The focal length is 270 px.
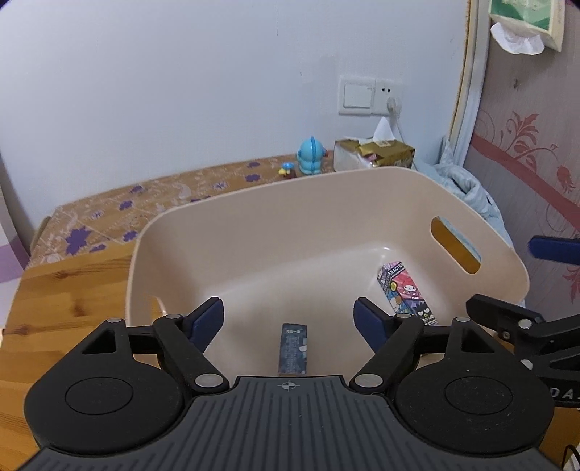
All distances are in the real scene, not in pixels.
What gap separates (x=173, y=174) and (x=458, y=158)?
2.583ft

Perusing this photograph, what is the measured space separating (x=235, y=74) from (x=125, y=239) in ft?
1.157

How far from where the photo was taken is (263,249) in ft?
0.957

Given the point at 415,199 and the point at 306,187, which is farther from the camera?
the point at 415,199

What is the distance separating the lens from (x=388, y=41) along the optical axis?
17.89 inches

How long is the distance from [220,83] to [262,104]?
0.097m

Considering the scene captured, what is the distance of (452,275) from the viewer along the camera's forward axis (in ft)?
0.848

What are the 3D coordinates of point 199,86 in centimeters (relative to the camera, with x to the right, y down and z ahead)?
(-16.7, -28.3, 42.6)

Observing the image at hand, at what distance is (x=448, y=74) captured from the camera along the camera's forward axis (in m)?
0.540

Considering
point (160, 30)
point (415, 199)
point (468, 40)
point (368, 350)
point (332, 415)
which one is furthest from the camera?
point (468, 40)

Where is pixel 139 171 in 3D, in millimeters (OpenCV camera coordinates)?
(-312, -139, 492)

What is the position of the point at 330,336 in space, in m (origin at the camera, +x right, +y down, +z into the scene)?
(0.042, 0.100, 0.261)

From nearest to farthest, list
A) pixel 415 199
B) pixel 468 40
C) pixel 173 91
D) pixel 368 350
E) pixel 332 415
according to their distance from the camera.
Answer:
pixel 332 415
pixel 368 350
pixel 415 199
pixel 173 91
pixel 468 40

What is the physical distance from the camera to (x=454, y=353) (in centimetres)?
6.6

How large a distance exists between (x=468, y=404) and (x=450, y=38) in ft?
2.619

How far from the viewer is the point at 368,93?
52.8cm

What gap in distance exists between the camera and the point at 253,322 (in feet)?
0.897

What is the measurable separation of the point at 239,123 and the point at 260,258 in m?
0.332

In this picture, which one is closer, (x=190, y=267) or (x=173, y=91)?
(x=190, y=267)

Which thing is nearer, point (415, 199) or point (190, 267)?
point (190, 267)

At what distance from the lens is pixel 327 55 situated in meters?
0.454

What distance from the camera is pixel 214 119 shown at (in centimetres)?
48.1

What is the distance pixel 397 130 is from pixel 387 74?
158 mm
